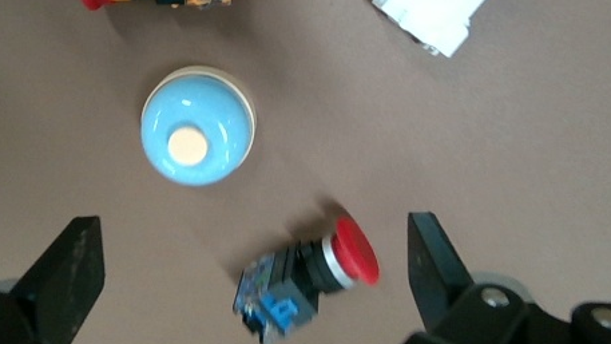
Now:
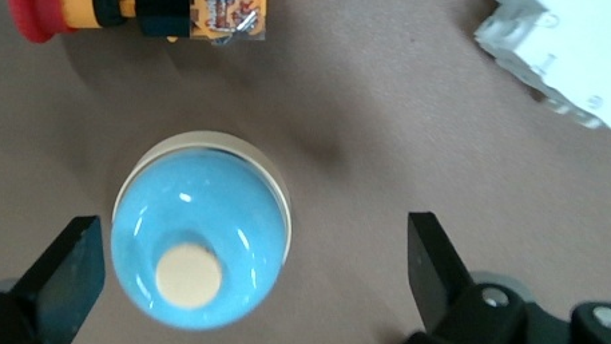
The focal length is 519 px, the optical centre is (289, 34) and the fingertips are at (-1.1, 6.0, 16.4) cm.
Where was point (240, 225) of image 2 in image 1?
[219, 119]
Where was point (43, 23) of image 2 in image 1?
out of view
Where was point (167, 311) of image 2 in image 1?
[175, 169]
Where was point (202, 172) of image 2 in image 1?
[196, 88]
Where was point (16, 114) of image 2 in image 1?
[78, 55]
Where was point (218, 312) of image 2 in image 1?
[206, 171]
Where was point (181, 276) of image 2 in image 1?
[183, 145]
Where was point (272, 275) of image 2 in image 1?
[241, 153]
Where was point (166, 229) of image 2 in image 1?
[174, 121]
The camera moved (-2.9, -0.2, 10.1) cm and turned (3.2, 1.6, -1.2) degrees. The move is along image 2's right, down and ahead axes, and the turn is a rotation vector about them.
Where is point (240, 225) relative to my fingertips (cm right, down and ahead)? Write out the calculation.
Same point in image 1: (219, 119)
Lens distortion: small
Corrected for the turn = (219, 119) rotated by (-3.2, -1.6, 1.2) degrees = (201, 148)
Shift in y = 148 - 225 = -77 px
Pixels from centre = 148 - 34 = 114 px
Depth = (focal length * move down - pixels from centre * move ahead) / shift = (519 * (-0.2) - 114 * 10.1) / (-77) = (-103.8 - 1151.4) / (-77) = -1255.2 / (-77) = 16.3 cm
Right of the camera = (x - centre x) * depth / focal length = (240 - 289) * 16.3 / 519 = -1.5 cm
Down from the camera = (y - centre y) * depth / focal length = (225 - 34) * 16.3 / 519 = 6.0 cm
Offset = (right, down, depth) - fingertips = (-1.5, 6.0, 16.3) - (-1.1, 6.0, 16.4) = (-0.4, 0.0, -0.1) cm
Would closing now pinch that exact spot? yes
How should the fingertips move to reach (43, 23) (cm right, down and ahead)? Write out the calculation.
Same point in image 1: out of view, so can't triangulate
Depth by eye: about 15.6 cm
Right of the camera = (x - centre x) * depth / focal length = (43 - 289) * 15.6 / 519 = -7.4 cm
Down from the camera = (y - centre y) * depth / focal length = (23 - 34) * 15.6 / 519 = -0.3 cm
Offset = (right, down, depth) - fingertips = (-7.4, -0.3, 15.6) - (-1.1, 6.0, 16.4) = (-6.3, -6.3, -0.8) cm
Would closing now pinch that exact spot? no
